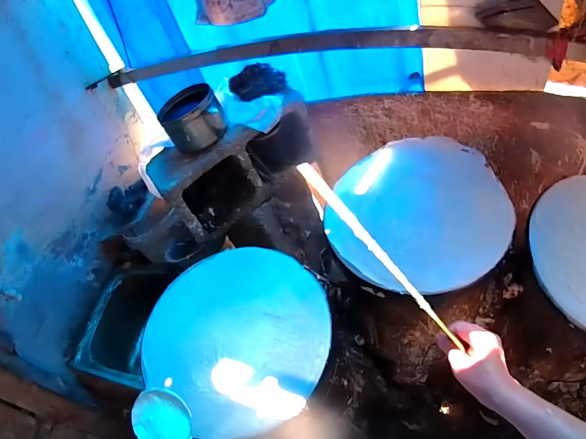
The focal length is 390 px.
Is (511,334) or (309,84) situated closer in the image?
(511,334)

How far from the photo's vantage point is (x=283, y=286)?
687 millimetres

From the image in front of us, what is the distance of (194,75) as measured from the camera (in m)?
1.085

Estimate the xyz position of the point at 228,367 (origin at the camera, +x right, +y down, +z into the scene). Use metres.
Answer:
(-0.112, 0.247, 0.612)

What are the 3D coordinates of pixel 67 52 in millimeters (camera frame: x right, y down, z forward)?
(-695, -519, 945)

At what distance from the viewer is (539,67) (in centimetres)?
71.7

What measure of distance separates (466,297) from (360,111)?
0.574 metres

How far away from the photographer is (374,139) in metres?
1.093

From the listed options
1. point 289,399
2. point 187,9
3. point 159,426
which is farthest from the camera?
point 187,9

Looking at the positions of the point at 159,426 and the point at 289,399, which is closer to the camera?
the point at 159,426

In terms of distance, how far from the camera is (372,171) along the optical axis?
810mm

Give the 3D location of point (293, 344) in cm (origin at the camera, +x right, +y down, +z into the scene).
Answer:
(-0.1, 20.7, 61.3)

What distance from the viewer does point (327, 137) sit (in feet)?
3.704

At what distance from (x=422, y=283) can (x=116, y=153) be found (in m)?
1.055

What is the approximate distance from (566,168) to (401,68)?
56.1cm

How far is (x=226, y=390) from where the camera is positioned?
58.8cm

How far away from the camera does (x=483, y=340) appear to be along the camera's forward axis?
0.405 m

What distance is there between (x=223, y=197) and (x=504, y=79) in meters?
0.742

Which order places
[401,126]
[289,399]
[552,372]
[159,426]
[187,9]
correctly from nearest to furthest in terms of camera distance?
[159,426]
[289,399]
[552,372]
[187,9]
[401,126]

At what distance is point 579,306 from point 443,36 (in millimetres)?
611

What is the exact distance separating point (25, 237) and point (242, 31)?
0.799 meters

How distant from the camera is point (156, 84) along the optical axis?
3.755ft
